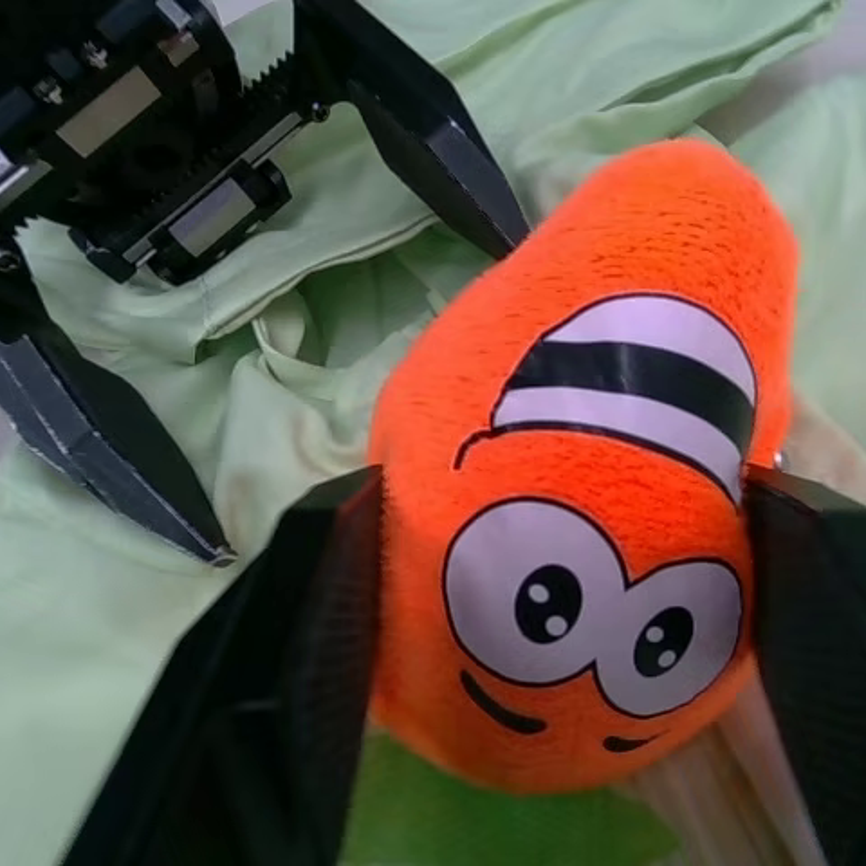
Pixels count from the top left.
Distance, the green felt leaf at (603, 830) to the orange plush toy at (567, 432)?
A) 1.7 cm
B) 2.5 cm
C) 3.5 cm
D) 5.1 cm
D)
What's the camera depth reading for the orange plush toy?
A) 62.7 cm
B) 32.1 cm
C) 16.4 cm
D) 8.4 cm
D)
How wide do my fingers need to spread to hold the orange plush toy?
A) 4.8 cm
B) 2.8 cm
A)
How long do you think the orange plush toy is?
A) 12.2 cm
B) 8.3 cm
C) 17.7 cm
B)
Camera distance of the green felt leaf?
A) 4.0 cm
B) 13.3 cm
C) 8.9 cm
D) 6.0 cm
C)
